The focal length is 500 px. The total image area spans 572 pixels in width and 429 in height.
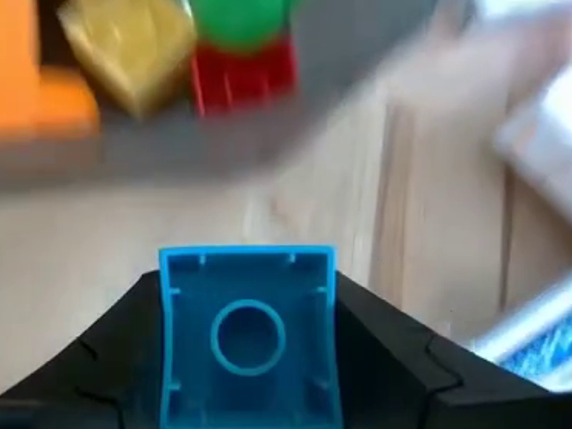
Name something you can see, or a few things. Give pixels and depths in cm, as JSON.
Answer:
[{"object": "small blue block", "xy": [248, 334], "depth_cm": 10.0}]

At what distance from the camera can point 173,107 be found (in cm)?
16.5

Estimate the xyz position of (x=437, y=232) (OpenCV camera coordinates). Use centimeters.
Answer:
(5.3, 0.6, 19.4)

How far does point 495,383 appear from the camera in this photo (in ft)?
0.223

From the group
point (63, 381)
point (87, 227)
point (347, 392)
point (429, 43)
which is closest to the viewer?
point (63, 381)

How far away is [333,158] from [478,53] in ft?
0.241

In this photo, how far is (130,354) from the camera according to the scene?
0.068 metres

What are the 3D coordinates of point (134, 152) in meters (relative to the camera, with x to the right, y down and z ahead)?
(-0.052, -0.021, 0.167)

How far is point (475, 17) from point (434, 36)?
15 millimetres

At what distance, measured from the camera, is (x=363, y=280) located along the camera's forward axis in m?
0.186

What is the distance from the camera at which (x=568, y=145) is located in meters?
0.169

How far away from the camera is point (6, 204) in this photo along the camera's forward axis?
0.166 meters

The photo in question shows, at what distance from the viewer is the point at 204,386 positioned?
9.5cm

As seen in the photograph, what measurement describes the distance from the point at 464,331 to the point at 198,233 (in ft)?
0.323

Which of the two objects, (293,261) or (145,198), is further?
(145,198)

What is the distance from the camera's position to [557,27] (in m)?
0.221

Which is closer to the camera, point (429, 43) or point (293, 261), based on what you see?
point (293, 261)

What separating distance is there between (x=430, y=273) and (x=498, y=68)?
3.43 inches
